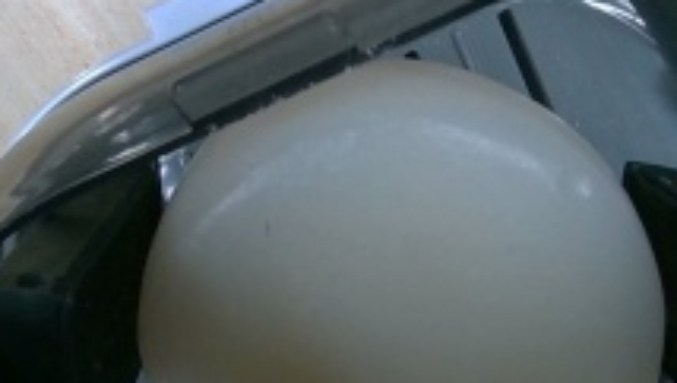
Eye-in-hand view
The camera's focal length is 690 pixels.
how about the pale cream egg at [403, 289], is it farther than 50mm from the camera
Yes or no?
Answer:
Yes.
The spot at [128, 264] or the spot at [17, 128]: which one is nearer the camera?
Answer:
spot at [128, 264]
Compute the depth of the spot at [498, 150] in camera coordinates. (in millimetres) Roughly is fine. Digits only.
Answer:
75
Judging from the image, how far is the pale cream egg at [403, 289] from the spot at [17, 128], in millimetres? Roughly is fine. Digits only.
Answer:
110
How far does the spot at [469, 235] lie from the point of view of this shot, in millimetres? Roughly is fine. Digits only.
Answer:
75
